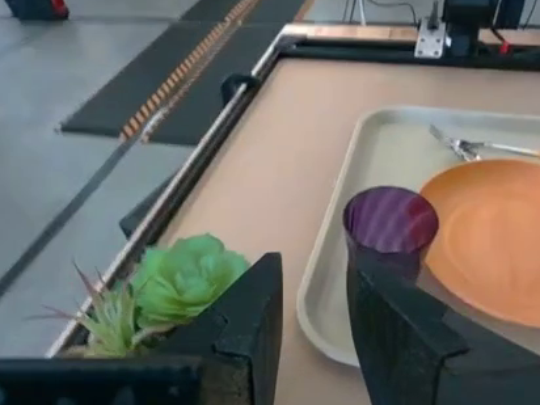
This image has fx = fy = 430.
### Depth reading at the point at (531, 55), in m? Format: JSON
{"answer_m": 0.741}

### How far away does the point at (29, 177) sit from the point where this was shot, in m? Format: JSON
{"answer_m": 2.298}

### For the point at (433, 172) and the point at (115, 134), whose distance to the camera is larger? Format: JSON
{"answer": "point at (115, 134)"}

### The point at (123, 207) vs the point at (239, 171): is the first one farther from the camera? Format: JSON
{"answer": true}

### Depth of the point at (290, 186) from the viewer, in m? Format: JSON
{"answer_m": 0.622}

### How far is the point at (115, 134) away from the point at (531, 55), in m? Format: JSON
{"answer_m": 2.126}

